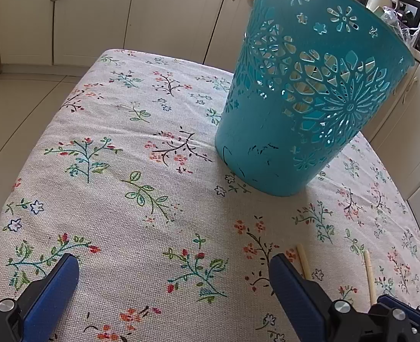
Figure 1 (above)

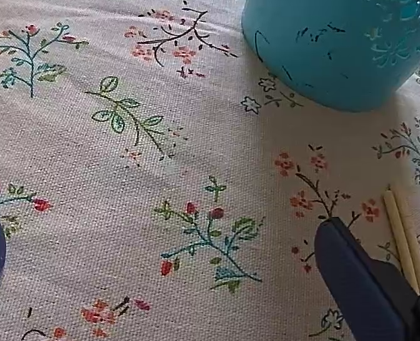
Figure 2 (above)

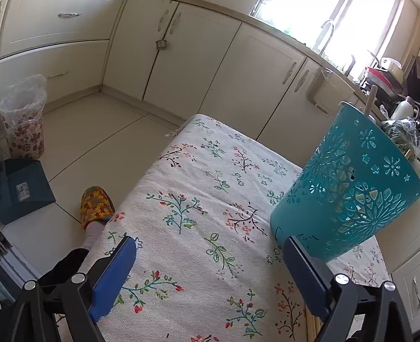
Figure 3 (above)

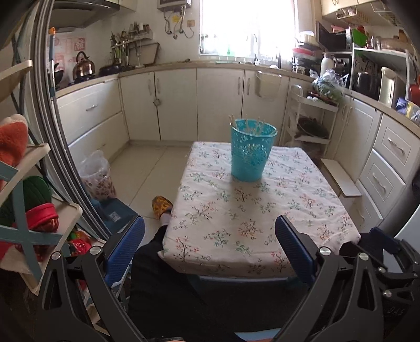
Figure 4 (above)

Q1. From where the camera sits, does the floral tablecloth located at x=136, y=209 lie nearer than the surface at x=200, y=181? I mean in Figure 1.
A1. Yes

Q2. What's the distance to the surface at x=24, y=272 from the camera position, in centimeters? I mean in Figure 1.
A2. 8.5 cm, roughly.

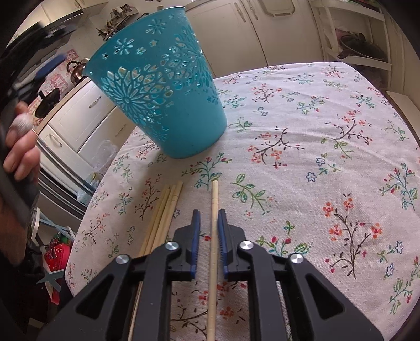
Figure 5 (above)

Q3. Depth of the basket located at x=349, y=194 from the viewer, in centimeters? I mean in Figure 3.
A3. I'd say 13.2 cm.

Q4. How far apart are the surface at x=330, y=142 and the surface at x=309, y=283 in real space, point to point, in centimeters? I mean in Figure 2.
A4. About 7.0 cm, straight-line.

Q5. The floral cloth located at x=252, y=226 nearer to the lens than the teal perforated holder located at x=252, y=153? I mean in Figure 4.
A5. Yes

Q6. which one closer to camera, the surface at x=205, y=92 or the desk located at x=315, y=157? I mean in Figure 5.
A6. The closer one is the desk located at x=315, y=157.

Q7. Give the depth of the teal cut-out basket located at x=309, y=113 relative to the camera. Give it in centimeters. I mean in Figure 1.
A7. I'd estimate 13.8 cm.

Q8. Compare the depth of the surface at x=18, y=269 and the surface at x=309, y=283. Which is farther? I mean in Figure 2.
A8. I'd go with the surface at x=309, y=283.

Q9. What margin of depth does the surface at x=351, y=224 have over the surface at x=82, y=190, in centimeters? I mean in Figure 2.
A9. That's about 2.5 cm.

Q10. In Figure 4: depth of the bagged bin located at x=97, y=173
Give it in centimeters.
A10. Somewhere near 78.7 cm.

